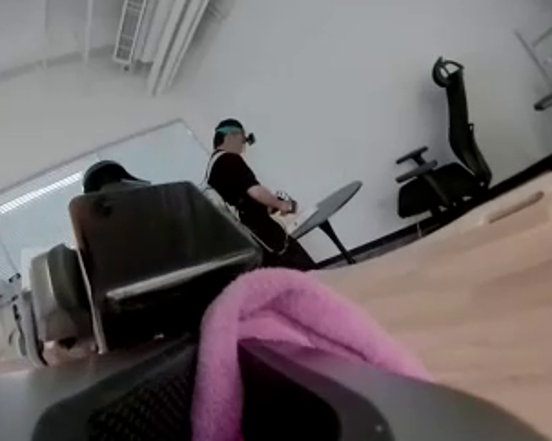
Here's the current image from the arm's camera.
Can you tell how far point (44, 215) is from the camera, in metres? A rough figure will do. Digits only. 1.7
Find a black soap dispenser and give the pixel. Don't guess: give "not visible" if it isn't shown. not visible
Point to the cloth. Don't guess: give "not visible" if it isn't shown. (223, 407)
